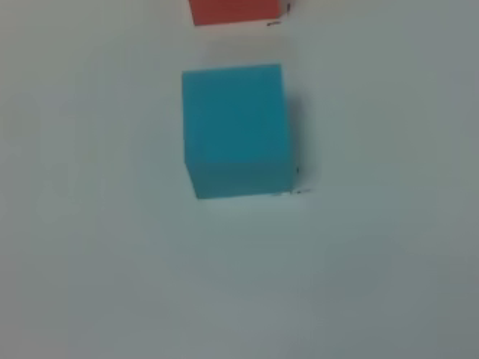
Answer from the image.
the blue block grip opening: 4.1 cm
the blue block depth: 33.9 cm
